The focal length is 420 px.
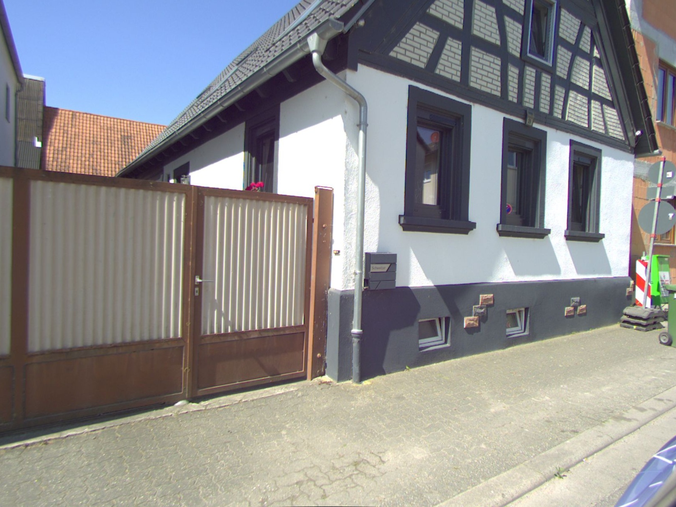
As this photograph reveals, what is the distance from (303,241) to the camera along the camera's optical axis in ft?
14.1

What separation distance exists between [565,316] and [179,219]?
238 inches

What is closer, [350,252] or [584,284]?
[350,252]

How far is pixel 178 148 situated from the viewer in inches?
358

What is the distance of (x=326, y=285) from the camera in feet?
14.3

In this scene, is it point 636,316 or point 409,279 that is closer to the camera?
point 409,279

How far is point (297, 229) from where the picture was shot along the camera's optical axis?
14.0 ft

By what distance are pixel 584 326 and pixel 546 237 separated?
178 cm

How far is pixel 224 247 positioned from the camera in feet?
12.5

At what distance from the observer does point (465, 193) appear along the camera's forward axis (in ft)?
17.7

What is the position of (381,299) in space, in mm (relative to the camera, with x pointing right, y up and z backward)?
(471, -476, -4541)

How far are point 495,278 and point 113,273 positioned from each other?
4675mm

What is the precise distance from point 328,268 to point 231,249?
105cm

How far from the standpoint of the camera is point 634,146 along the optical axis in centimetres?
810

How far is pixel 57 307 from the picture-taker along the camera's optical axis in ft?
10.1

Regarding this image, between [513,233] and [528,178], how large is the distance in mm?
1098

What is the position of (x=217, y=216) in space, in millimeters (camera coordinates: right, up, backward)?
(-1087, 317, -3760)

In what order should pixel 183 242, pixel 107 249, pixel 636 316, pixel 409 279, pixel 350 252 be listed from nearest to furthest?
pixel 107 249 → pixel 183 242 → pixel 350 252 → pixel 409 279 → pixel 636 316

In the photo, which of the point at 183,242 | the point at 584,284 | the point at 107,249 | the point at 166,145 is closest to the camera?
the point at 107,249

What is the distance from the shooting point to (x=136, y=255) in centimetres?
339

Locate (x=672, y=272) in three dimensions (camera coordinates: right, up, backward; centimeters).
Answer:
(825, -45, -1051)

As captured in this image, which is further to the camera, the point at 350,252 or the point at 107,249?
the point at 350,252

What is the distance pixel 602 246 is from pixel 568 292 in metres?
1.48
